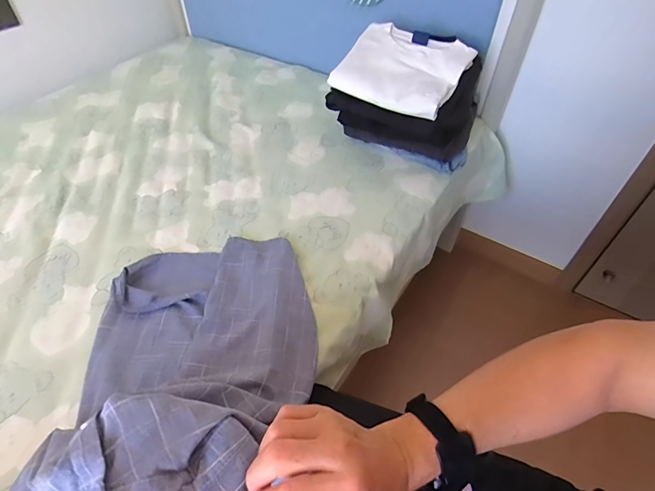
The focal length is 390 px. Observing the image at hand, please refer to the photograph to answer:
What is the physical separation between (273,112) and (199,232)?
20.61 inches

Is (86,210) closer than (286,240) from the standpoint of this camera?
No

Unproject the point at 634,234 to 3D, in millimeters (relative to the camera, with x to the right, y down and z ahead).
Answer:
(987, -35, 1254)

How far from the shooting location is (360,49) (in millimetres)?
918

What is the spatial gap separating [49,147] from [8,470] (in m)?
0.803

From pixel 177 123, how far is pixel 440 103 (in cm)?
70.4

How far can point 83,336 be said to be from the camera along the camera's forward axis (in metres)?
0.651

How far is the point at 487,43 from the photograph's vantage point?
3.495ft

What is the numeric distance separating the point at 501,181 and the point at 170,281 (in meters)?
0.990

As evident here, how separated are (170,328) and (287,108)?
73.9cm

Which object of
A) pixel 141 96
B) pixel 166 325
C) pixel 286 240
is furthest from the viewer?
pixel 141 96

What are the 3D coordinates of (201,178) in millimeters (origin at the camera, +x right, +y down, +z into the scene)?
(-301, -160, 931)

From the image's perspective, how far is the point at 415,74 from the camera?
35.02 inches

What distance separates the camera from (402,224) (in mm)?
813

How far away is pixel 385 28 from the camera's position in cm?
96.2

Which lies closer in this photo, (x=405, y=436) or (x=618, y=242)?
(x=405, y=436)

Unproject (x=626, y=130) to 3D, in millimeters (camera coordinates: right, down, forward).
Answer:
(824, -315, 1073)

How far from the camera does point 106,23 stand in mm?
1769

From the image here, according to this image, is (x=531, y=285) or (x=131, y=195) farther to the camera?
(x=531, y=285)

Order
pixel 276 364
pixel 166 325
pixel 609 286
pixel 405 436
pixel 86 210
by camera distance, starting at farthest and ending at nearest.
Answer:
pixel 609 286 → pixel 86 210 → pixel 166 325 → pixel 276 364 → pixel 405 436

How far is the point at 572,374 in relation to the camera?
0.357 meters

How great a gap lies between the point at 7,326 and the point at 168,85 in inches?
33.81

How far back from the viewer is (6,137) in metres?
1.028
